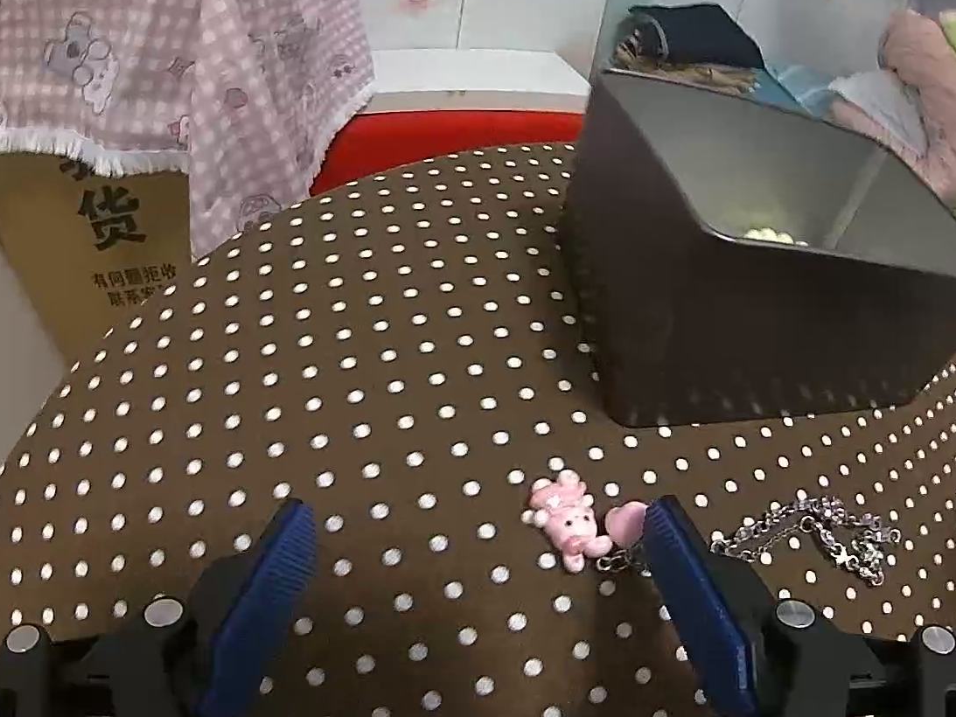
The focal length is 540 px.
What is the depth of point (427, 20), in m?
1.141
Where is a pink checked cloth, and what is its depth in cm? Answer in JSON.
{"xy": [189, 26], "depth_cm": 41.6}
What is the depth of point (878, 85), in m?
1.020
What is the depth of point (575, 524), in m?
0.124
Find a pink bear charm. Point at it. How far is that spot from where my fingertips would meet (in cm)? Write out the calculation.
Where the fingertips would meet: pixel (485, 507), depth ≈ 13.1 cm
Pink bear charm: pixel (563, 515), depth ≈ 12.6 cm
Ahead = object depth − fingertip depth = 12.6 − 13.1 = -0.5 cm
Right of the fingertips ≈ 1.9 cm
Down from the fingertips ≈ 0.1 cm
Total distance = √(ahead² + right² + down²) = √((-0.5)² + 1.9² + 0.1²) = 2.0 cm
